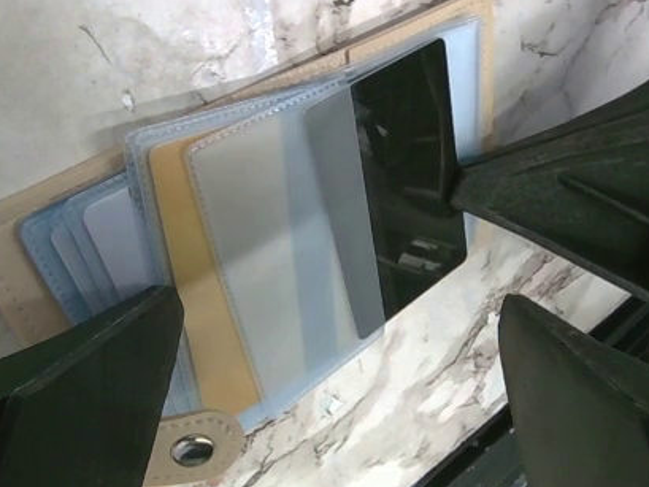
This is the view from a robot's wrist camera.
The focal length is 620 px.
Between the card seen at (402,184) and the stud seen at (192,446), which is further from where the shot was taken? card
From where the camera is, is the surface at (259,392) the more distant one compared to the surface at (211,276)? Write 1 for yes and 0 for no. 1
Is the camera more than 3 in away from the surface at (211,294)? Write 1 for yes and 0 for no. 1
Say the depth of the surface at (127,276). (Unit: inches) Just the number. 5.8
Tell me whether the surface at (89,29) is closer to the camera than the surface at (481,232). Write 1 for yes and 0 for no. 1
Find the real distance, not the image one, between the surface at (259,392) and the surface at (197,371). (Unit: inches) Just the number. 1.0
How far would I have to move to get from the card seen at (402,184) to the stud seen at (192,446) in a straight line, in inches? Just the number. 3.8
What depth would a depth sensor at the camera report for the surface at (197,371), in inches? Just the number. 6.5
